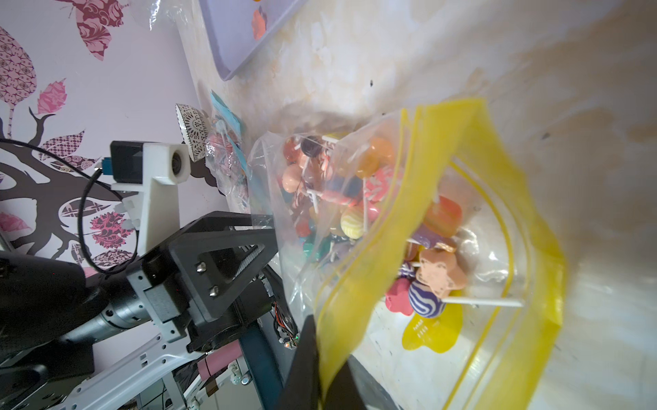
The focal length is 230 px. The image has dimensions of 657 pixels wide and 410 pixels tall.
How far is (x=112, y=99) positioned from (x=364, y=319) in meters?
0.72

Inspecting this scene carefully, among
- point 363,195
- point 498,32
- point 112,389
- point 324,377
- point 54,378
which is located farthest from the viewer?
point 112,389

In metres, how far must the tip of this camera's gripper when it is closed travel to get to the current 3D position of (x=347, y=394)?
0.04

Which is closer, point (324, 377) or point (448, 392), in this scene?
point (324, 377)

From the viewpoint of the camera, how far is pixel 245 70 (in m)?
0.29

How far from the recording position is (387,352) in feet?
0.66

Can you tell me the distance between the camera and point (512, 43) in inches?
3.25

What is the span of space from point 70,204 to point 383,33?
0.73 meters

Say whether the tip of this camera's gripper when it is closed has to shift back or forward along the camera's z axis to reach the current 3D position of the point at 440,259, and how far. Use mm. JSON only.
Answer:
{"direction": "forward", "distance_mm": 24}

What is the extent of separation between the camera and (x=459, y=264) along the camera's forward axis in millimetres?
122

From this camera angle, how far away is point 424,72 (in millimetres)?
111

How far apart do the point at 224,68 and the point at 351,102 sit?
0.858 feet

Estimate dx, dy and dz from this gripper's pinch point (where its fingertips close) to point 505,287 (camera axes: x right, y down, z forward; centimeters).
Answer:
(8.5, -1.2, 1.1)

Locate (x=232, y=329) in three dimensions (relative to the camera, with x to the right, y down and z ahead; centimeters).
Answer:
(-14.9, 20.7, 39.0)

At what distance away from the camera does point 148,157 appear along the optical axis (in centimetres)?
17.9

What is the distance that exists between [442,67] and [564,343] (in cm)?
12.0

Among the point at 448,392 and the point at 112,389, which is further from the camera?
the point at 112,389

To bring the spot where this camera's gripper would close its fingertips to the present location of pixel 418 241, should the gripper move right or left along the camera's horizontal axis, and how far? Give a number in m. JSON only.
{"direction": "right", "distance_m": 0.051}

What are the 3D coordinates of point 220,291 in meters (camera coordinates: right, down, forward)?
(-0.081, 0.071, 0.186)

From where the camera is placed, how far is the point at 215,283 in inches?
7.23

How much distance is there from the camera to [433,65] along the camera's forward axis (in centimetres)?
10.6

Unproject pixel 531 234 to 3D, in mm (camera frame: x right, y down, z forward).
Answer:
(86, 14, 93)

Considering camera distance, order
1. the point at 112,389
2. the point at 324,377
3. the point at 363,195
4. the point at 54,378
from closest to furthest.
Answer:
the point at 324,377, the point at 363,195, the point at 54,378, the point at 112,389

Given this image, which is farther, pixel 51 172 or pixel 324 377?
pixel 51 172

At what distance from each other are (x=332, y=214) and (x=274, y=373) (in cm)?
76.6

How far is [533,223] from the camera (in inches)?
3.63

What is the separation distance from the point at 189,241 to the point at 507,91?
0.20m
